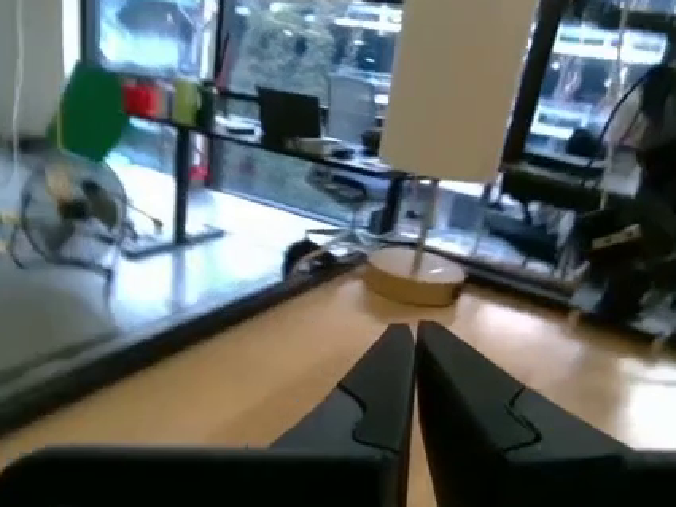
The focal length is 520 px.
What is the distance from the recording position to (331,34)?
3570mm

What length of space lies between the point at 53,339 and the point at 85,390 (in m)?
2.255

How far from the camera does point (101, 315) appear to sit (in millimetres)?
2629

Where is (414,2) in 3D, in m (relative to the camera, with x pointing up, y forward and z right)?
(0.292, 0.598, 0.089)

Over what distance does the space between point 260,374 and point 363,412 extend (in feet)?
1.402

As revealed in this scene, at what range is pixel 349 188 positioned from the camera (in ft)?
12.131

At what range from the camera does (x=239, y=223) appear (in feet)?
13.470

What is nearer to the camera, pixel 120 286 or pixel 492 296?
pixel 492 296

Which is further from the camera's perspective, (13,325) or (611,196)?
(13,325)

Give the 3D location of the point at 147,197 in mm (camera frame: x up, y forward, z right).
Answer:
(416, 3924, -1433)

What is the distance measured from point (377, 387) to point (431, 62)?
59.2cm

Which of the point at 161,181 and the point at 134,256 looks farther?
the point at 161,181

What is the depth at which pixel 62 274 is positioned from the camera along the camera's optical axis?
3057 millimetres

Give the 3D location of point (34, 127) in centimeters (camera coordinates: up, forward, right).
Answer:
(108.8, 454.1, -263.3)

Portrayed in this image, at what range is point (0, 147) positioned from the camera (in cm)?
442.6

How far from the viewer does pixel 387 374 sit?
79mm

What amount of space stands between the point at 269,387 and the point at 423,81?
0.392 meters

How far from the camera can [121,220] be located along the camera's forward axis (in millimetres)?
3046

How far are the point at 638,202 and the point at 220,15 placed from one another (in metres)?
3.981

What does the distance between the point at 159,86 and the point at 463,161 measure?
8.612 ft

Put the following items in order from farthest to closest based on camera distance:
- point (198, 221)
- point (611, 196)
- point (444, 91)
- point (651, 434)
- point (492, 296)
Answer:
point (198, 221) > point (492, 296) > point (444, 91) > point (611, 196) > point (651, 434)

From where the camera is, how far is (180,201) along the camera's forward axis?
11.890 ft

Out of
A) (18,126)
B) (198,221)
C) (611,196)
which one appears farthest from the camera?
(18,126)
